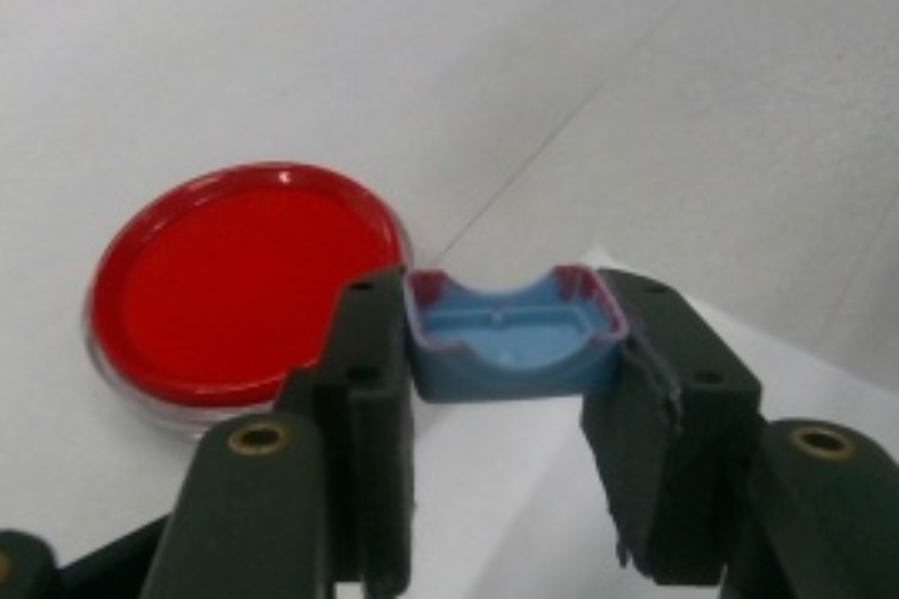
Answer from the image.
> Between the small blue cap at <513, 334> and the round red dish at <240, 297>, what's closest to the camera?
Looks like the small blue cap.
